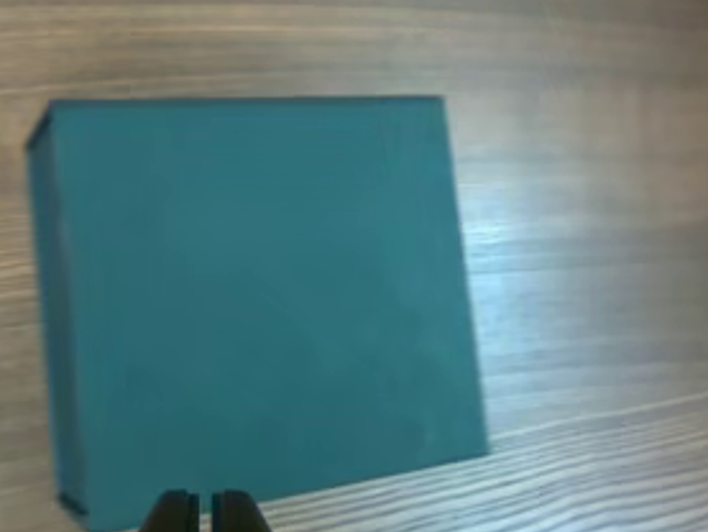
The surface at 581,126 appears at a camera distance of 0.590 m.
The camera sees the surface at 469,492 at a depth of 0.519 m.
The z-distance from the camera to the surface at 668,356 is 0.609 m.
